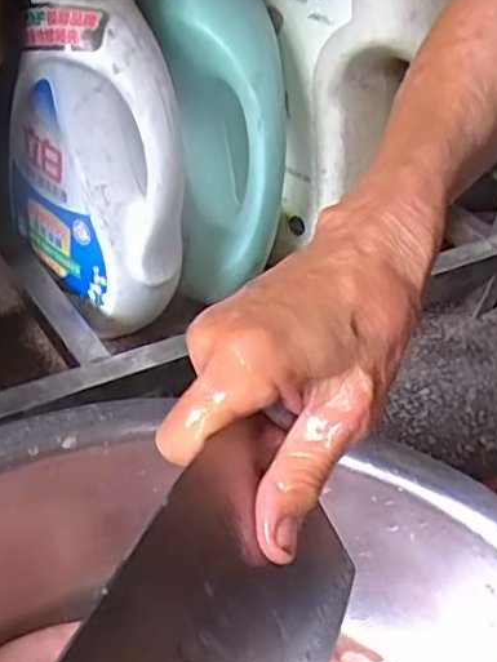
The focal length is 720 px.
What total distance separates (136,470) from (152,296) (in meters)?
0.215

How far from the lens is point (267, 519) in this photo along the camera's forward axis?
9.94 inches

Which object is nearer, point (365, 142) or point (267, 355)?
point (267, 355)

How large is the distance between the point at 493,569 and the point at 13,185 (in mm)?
479

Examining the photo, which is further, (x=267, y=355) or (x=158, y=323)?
(x=158, y=323)

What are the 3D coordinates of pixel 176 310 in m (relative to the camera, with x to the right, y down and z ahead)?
(-0.067, -0.015, 0.651)

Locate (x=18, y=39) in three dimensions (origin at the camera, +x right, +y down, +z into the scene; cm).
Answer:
(-16.0, -19.4, 52.0)

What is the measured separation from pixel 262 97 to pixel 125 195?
122mm

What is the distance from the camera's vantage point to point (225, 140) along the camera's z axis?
0.616 m

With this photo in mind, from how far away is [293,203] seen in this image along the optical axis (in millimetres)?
678

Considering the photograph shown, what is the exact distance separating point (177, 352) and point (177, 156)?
0.130 m

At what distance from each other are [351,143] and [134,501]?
0.372 metres

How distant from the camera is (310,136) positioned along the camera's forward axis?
0.640m

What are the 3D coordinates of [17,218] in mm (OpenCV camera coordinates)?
(-200, -93, 626)

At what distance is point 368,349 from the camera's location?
261 mm

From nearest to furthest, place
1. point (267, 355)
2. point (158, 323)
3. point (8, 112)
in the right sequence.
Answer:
point (267, 355), point (8, 112), point (158, 323)

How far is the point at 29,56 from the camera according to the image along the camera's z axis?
51.8cm

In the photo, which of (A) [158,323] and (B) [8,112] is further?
(A) [158,323]

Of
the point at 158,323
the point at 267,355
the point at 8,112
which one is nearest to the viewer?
the point at 267,355

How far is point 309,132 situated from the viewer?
639 millimetres

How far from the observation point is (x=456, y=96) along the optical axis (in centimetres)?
33.4

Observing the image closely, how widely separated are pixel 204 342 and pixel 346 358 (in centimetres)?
5.0

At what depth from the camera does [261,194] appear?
1.970 feet
